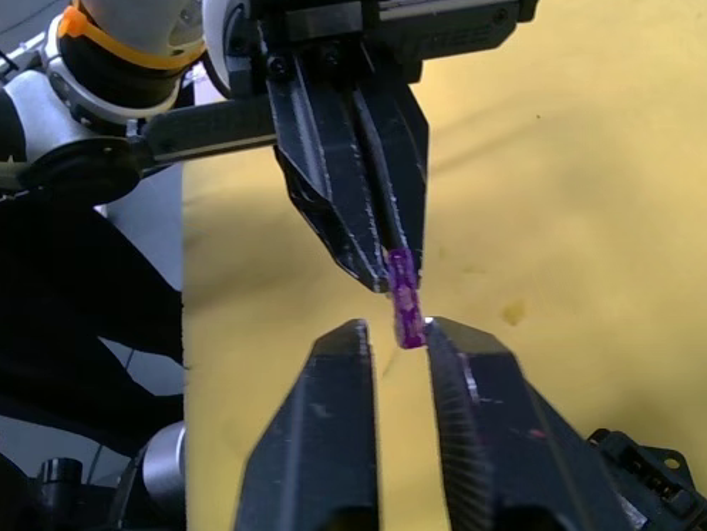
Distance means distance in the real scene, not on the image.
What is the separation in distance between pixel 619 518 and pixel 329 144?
10.0cm

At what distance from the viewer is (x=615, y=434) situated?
0.654 ft

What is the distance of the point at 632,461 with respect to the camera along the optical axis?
0.196m

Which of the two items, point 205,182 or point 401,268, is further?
point 205,182

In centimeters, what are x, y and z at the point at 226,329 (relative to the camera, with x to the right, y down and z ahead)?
(-7.5, 3.8, 32.7)

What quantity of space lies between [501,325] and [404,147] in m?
0.149

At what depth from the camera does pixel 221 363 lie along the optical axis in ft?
1.036

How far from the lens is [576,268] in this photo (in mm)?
266

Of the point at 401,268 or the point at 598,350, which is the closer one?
the point at 401,268

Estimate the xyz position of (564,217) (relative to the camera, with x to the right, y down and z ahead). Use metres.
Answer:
(0.107, -0.025, 0.285)

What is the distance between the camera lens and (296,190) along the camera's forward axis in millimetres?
142

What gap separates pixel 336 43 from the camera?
15.6 cm

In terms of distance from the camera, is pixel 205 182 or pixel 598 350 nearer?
pixel 598 350

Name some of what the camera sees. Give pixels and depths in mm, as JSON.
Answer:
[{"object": "purple fuse", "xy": [403, 301], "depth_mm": 111}]

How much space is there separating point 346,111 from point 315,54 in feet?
0.069

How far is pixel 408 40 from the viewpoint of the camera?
163 mm

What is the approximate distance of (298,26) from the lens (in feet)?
0.497

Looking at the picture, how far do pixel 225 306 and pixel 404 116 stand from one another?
0.222 metres
